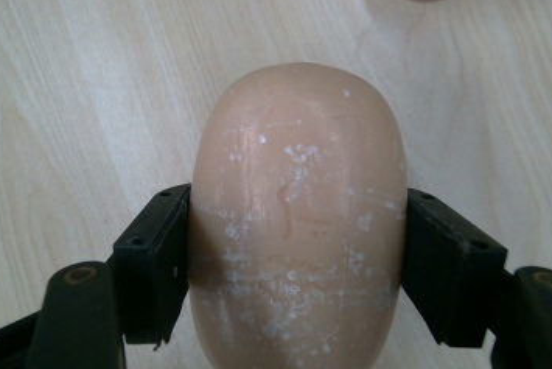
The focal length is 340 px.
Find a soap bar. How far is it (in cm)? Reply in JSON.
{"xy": [300, 181], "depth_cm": 6.7}
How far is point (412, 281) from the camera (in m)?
0.08
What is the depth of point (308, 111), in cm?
6.9
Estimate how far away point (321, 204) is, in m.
0.07
